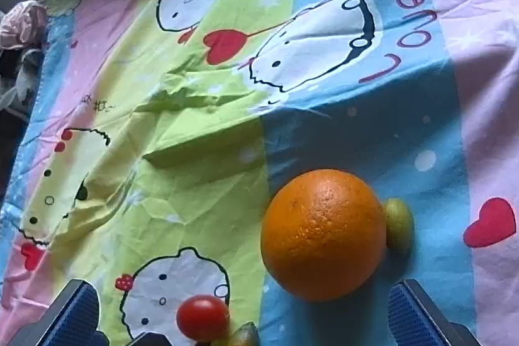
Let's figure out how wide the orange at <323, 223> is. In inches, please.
Around 2.4 in, I'd say.

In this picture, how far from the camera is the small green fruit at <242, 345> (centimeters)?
Its depth is about 19.2 cm.

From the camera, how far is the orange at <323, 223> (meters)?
About 0.161 m.

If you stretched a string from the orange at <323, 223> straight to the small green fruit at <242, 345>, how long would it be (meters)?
Looks like 0.084 m.

